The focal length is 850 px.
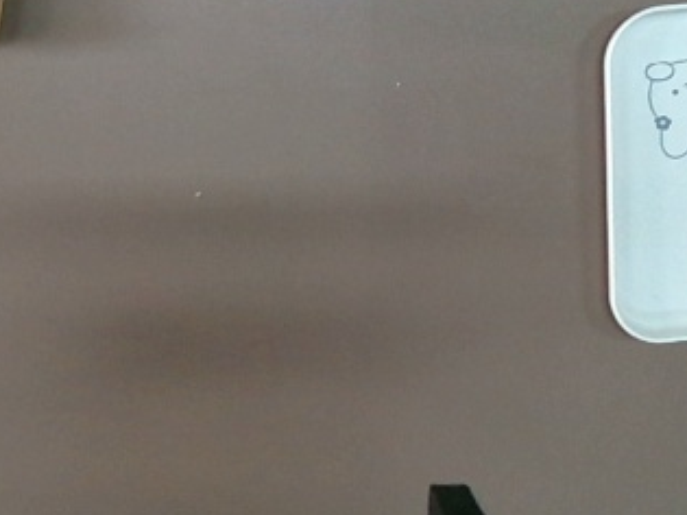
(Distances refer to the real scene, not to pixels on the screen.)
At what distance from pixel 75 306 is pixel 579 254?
0.34 meters

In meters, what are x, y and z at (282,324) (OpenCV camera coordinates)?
(-0.042, 0.044, 0.570)

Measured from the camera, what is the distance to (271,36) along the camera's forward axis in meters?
0.52

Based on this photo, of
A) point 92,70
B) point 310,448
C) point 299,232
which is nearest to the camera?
point 92,70

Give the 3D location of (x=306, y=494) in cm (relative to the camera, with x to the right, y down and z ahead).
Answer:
(-2.8, 16.3, 60.3)

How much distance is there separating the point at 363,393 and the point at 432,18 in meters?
0.25

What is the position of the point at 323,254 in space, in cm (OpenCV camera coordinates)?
(-1.4, -0.3, 56.1)

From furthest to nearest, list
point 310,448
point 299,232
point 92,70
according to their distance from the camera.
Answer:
point 310,448, point 299,232, point 92,70

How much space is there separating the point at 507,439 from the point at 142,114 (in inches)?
13.03

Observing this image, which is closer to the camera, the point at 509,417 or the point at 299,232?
the point at 299,232

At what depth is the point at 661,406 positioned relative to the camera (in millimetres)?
613

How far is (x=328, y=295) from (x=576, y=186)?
0.578 feet

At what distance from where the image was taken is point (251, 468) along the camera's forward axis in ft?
1.95

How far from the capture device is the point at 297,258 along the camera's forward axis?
1.836 ft

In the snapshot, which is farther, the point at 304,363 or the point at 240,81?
the point at 304,363

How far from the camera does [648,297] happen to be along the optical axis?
0.59 metres

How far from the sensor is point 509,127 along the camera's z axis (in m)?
0.55

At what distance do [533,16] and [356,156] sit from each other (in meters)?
0.14

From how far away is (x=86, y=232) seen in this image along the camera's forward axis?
54.0cm

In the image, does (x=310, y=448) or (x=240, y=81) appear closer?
(x=240, y=81)

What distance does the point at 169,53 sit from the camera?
51.7 cm

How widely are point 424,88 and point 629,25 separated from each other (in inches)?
5.23

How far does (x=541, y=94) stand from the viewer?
55.0 cm
